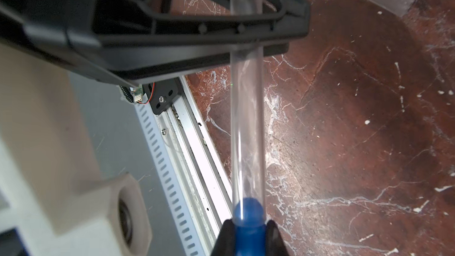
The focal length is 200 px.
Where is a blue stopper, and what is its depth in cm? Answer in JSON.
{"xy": [249, 217], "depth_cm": 8.5}
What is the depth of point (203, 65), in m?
0.093
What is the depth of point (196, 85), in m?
0.311
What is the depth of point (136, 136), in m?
0.383
